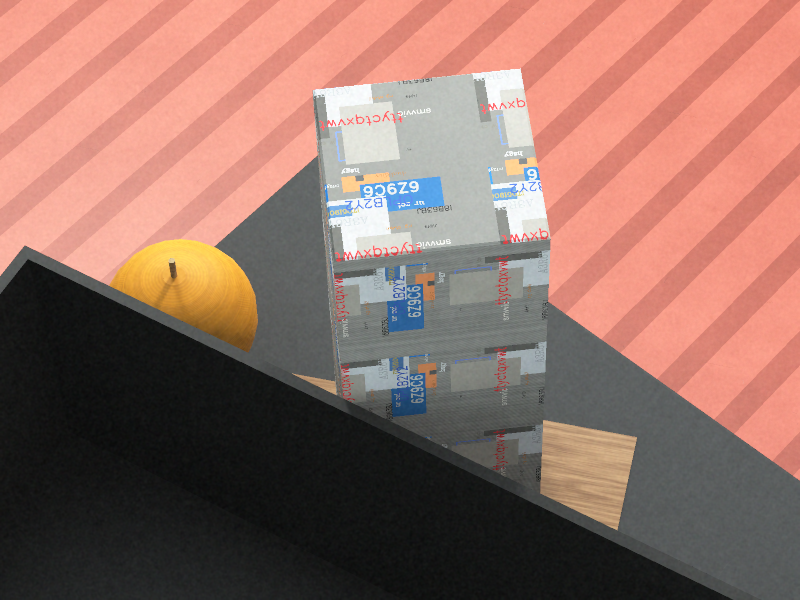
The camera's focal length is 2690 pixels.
From the camera, the surface at (637,248) is more distant than the surface at (279,387) by 110.2 centimetres.
Measured from the camera, the surface at (272,310) is 108.1 centimetres away.
As for the surface at (95,262) and the box at pixel (439,261), the farther away is the surface at (95,262).
The 3D distance between the box at pixel (439,261) and the surface at (272,310) comes to 23.5 centimetres.
The estimated depth of the surface at (86,421) from the camera is 103.1 centimetres.
Looking at the surface at (169,377) and the surface at (131,210), the camera sits closer to the surface at (169,377).
